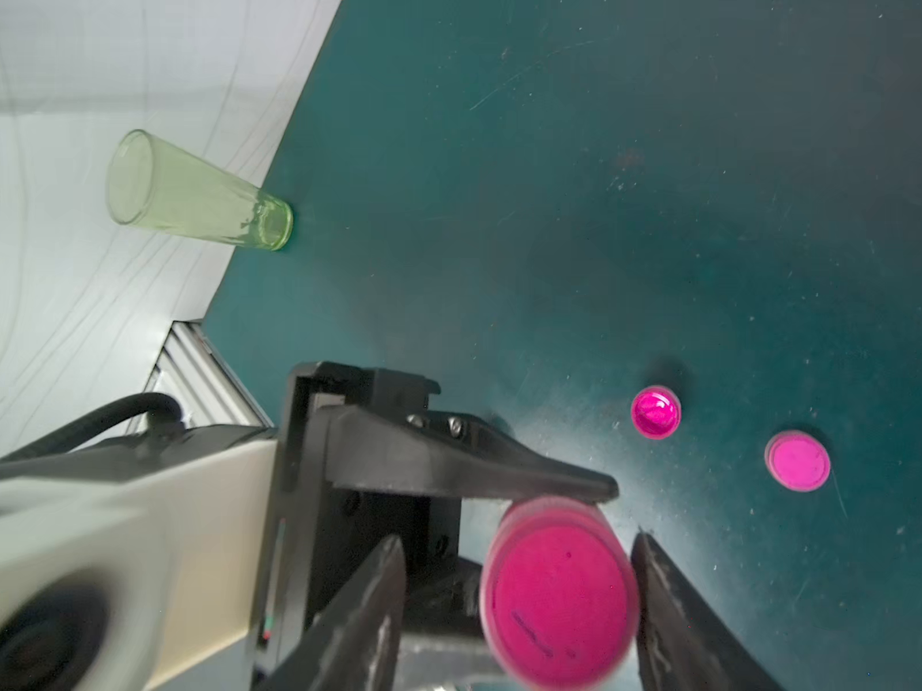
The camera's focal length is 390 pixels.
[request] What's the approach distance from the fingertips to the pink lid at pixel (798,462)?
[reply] 12.9 centimetres along the approach axis.
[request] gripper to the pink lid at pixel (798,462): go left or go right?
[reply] Should be right.
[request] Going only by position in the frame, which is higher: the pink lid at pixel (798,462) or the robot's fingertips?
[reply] The pink lid at pixel (798,462) is higher in the frame.
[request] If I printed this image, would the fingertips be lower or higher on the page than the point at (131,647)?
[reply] In the image, the fingertips appear higher than the point at (131,647).
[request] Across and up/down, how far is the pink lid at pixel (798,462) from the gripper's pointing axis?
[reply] It's 18.5 centimetres to the right and 9.0 centimetres down in the gripper's frame.
